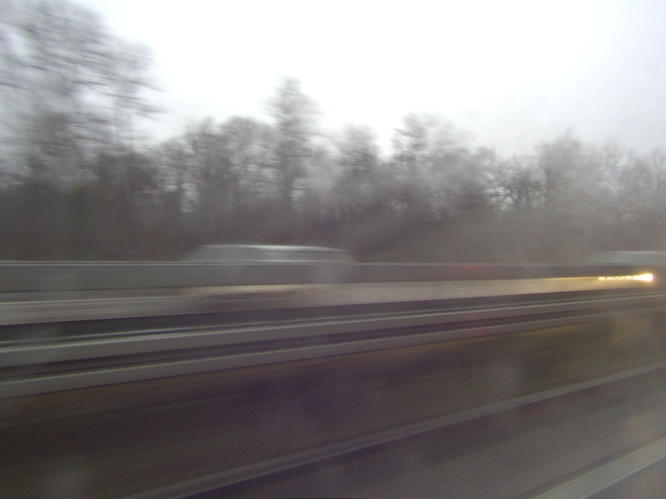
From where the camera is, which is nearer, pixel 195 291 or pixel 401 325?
pixel 195 291

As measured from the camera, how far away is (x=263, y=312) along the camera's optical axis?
13.7 ft

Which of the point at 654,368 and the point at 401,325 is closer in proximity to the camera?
the point at 401,325

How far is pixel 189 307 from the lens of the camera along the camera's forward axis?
148 inches

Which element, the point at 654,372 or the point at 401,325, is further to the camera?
the point at 654,372

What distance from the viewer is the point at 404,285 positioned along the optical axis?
4.52 metres

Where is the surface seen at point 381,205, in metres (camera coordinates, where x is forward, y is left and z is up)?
(41.69, -4.92, 4.30)

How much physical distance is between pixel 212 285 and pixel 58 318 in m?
1.25

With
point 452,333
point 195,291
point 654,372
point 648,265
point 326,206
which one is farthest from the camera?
point 326,206

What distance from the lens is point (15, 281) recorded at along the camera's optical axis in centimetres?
273

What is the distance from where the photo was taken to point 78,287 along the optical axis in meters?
2.88

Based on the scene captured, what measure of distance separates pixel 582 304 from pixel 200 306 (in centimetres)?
530

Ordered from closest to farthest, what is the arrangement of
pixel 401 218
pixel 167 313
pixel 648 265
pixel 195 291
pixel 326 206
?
1. pixel 195 291
2. pixel 167 313
3. pixel 648 265
4. pixel 326 206
5. pixel 401 218

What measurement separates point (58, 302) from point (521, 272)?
17.2 feet

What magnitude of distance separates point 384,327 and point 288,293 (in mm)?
1016

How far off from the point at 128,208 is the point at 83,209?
19.4 ft

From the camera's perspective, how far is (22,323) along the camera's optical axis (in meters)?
3.19

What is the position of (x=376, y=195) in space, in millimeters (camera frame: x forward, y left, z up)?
(39892, -4181, 5017)

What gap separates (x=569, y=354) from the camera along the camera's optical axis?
5.61 m

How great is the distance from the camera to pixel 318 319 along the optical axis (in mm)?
4166

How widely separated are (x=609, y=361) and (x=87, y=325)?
599 cm

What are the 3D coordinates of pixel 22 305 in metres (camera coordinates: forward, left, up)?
(2.72, 2.09, -0.36)

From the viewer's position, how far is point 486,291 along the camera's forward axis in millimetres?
5741
